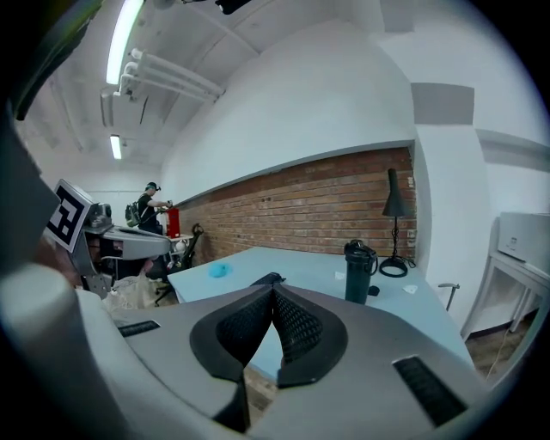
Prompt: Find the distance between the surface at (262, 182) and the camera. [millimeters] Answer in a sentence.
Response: In this image, the depth of the surface at (262, 182) is roughly 1168 millimeters.

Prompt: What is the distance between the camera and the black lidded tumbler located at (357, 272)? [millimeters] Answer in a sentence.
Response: Seen from the camera, the black lidded tumbler located at (357, 272) lies at a depth of 316 millimeters.

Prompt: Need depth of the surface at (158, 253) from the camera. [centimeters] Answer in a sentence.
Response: The surface at (158, 253) has a depth from the camera of 14.2 centimeters.

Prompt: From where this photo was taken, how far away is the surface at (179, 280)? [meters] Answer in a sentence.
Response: The surface at (179, 280) has a depth from the camera of 0.560 meters.

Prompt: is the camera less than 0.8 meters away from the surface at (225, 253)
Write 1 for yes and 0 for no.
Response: 0

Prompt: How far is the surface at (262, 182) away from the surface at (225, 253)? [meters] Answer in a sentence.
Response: Going straight from the surface at (262, 182) to the surface at (225, 253) covers 1.038 meters.

